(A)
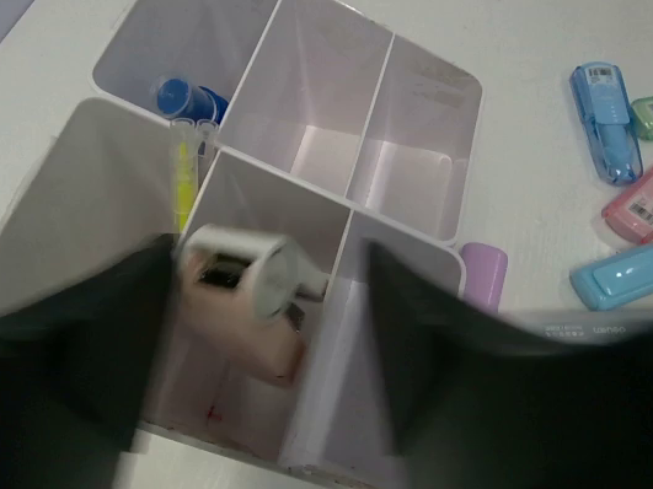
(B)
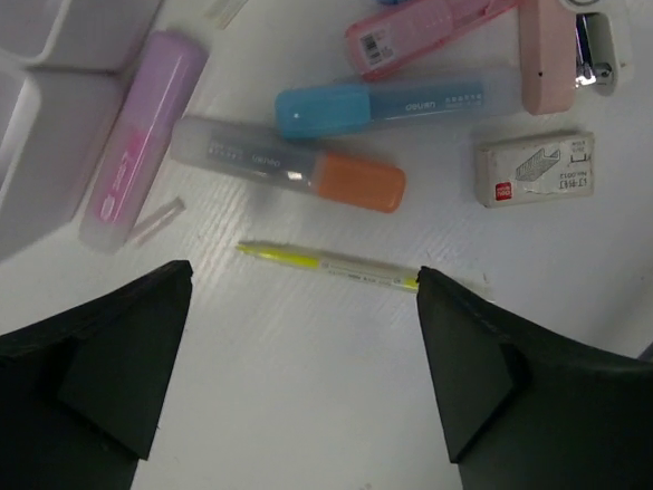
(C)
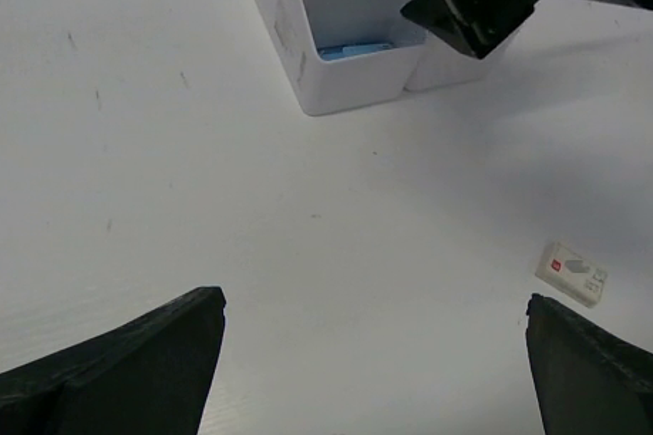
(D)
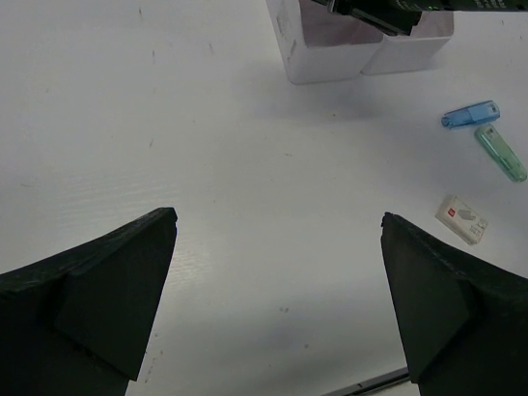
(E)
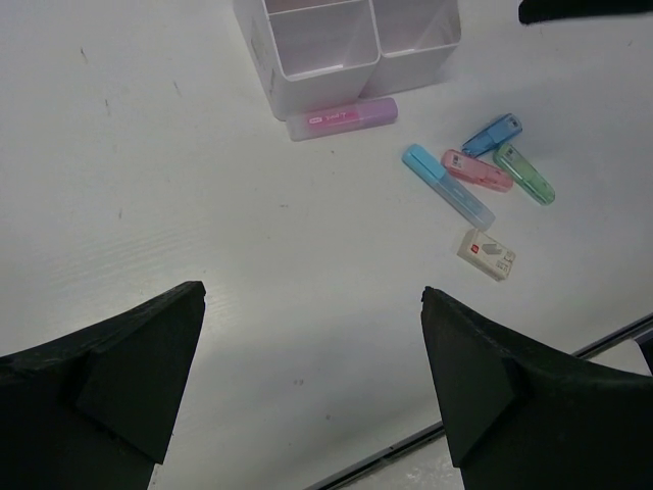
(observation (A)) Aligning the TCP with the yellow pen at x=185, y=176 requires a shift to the left.
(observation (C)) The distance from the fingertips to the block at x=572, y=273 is 34 centimetres.
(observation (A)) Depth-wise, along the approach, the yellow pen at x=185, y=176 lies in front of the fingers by 3 centimetres.
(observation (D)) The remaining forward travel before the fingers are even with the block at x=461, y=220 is 15 centimetres.
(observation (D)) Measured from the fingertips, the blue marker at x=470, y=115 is 41 centimetres away.
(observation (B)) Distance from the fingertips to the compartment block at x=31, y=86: 11 centimetres.
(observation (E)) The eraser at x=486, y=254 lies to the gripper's right.
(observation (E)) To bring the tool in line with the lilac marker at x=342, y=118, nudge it right.
